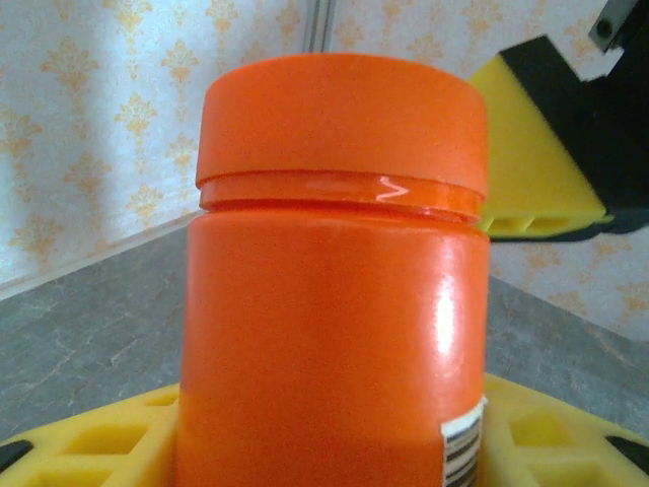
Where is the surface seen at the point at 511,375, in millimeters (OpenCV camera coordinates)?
(219, 150, 452)

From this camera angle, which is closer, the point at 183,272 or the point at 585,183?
the point at 585,183

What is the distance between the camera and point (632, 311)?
0.589 meters

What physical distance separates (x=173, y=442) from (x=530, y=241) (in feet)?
0.369

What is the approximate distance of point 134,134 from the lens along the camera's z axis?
521mm

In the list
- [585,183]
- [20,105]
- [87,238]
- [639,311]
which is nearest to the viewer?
[585,183]

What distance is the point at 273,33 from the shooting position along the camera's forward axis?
2.121 feet

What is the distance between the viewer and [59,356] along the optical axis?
0.378 metres

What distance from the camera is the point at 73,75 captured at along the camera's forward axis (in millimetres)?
434

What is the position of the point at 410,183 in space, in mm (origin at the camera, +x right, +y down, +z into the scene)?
(12, -8, 53)

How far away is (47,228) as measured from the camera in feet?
1.568

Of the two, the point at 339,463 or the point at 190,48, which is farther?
the point at 190,48

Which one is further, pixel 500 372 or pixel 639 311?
pixel 639 311

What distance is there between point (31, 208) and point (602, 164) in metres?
0.537

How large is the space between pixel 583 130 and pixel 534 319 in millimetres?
512

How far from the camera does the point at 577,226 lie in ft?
0.361

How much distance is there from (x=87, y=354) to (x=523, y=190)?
0.414 m

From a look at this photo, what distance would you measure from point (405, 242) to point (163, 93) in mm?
567

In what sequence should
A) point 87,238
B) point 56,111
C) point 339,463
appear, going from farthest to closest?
point 87,238
point 56,111
point 339,463

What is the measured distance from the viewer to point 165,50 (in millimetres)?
510

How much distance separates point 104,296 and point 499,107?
462 mm

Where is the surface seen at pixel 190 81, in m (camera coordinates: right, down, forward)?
(-0.183, -0.229, 0.559)

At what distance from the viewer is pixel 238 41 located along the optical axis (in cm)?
59.7
